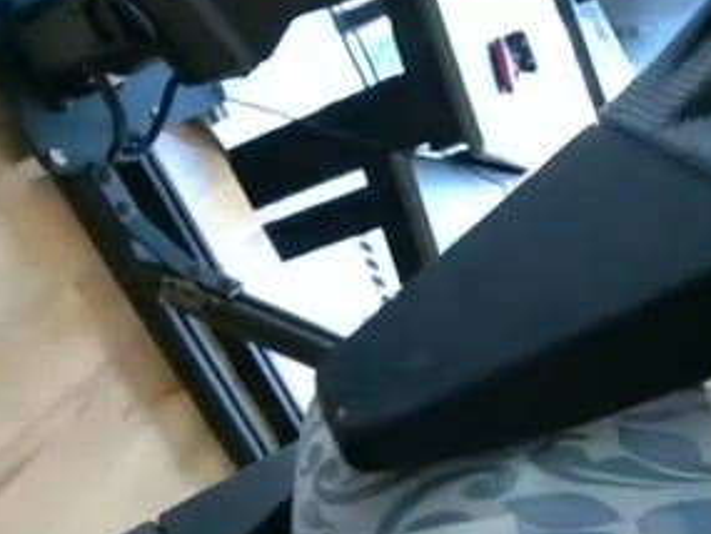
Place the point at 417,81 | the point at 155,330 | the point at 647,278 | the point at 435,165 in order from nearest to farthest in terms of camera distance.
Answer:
the point at 647,278, the point at 155,330, the point at 417,81, the point at 435,165

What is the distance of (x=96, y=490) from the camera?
0.460 meters

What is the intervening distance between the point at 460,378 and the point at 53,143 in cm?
47.1

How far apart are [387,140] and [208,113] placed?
25.8 cm

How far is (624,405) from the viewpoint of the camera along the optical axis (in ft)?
0.197

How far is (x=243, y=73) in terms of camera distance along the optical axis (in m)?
0.456

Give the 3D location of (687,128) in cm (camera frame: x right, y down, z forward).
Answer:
(2.9, -1.2, 6.8)

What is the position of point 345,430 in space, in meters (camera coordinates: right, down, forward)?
(-0.001, 0.012, 0.062)

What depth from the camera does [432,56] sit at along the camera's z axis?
0.823m

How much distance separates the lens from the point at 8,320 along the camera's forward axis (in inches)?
17.81

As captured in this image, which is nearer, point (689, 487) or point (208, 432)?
point (689, 487)

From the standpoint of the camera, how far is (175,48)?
451 mm

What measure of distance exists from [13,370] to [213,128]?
287 millimetres

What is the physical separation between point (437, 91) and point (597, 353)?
2.606 ft

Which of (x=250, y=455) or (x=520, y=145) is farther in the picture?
(x=520, y=145)

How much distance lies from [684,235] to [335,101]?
0.843 metres

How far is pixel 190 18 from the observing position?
43.1 cm

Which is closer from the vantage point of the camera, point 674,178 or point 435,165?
point 674,178

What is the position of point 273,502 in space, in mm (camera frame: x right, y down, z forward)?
(-8, 23, 81)

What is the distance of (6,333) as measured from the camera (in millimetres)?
448

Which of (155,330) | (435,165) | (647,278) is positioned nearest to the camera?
(647,278)

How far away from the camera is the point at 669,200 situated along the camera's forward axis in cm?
6.2
